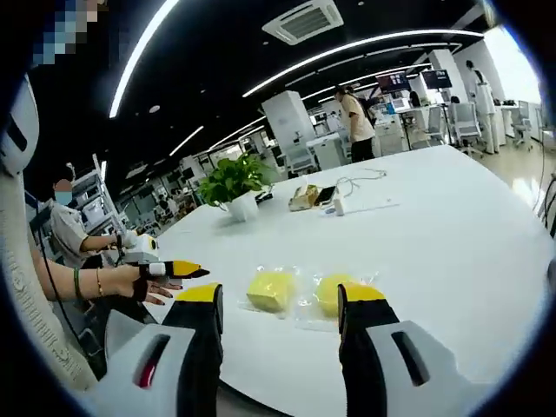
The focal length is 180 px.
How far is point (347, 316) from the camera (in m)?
0.068
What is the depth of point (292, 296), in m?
0.362
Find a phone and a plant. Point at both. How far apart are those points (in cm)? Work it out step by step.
Phone: at (327, 193), depth ≈ 78.8 cm
Plant: at (238, 177), depth ≈ 85.4 cm
Offset in the image plane ≈ 41.2 cm
Depth offset = 85.4 - 78.8 = 6.6 cm
Straight-line distance = √(offset in the image plane² + depth offset²) = √(41.2² + 6.6²) = 41.7 cm
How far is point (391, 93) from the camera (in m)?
2.401
